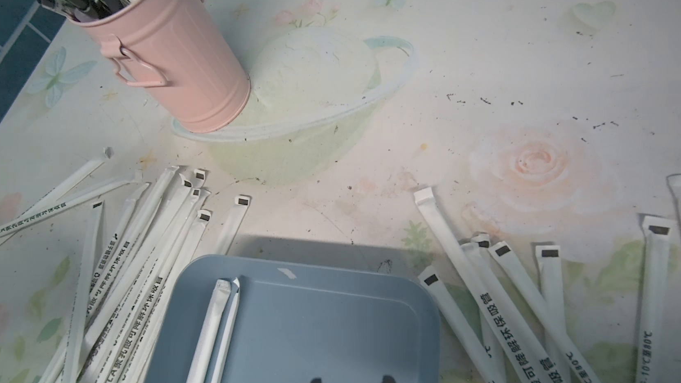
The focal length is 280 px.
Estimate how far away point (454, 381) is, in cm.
18.6
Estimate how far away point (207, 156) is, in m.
0.297
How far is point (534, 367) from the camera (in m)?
0.171
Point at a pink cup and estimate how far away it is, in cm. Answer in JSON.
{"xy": [162, 41], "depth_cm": 22.2}
